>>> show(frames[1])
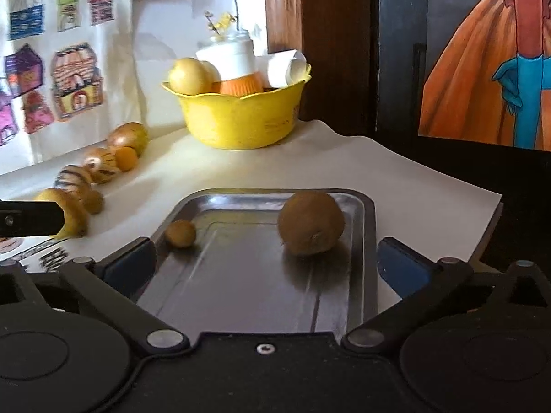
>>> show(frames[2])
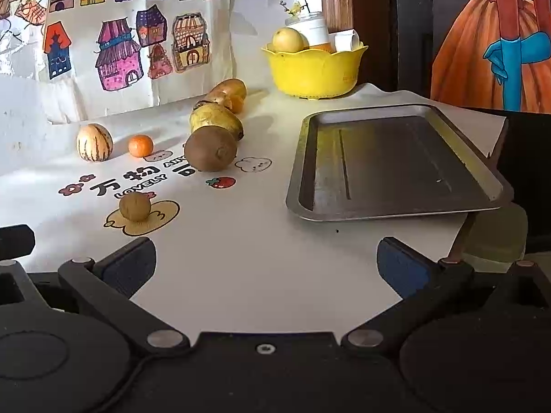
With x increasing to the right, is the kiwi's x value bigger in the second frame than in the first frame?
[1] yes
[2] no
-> 2
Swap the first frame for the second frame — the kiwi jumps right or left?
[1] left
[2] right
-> 1
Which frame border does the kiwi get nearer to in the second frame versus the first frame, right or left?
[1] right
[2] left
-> 2
